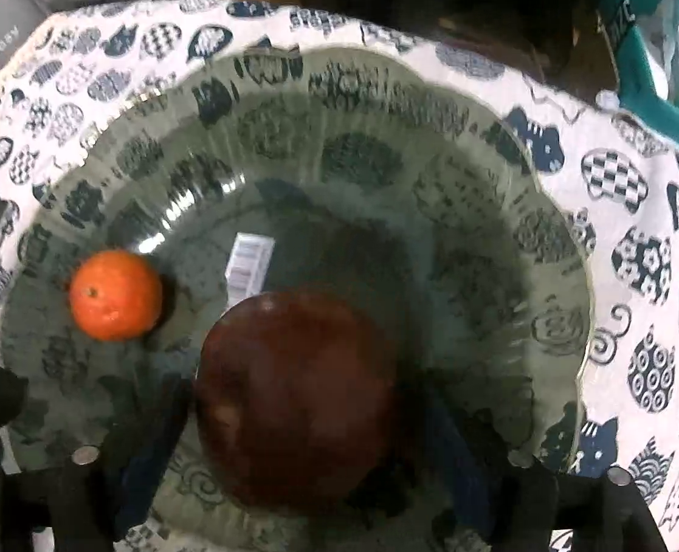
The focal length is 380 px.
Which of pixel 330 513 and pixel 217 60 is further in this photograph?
pixel 217 60

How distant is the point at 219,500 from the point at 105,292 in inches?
4.22

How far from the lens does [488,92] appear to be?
17.2 cm

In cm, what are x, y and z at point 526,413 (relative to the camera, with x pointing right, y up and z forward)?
(7.3, -5.2, 12.6)

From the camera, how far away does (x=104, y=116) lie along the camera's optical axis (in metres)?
0.215

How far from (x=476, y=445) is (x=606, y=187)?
151mm

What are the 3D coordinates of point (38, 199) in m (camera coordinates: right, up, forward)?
(-0.219, 0.059, 0.207)

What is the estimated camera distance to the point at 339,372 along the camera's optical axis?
0.361 feet

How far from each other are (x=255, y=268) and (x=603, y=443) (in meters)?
0.176

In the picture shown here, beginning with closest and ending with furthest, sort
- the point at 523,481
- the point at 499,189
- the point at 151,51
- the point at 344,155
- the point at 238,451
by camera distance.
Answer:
the point at 523,481 < the point at 238,451 < the point at 499,189 < the point at 344,155 < the point at 151,51

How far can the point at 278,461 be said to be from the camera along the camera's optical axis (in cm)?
10.1

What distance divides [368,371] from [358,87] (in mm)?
145

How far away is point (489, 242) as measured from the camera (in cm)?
15.7

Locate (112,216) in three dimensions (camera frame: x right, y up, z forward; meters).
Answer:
(-0.135, 0.037, 0.194)

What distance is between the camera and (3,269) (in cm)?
19.2

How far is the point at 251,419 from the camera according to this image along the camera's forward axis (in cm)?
10.3

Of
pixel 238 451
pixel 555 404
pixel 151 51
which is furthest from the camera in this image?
pixel 151 51

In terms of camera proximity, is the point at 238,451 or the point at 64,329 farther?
the point at 64,329

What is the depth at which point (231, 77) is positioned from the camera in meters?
0.187

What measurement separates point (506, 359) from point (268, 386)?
0.095 meters

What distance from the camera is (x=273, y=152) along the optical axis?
0.621 ft

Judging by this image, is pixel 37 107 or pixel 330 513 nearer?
pixel 330 513

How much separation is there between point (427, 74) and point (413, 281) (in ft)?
0.371
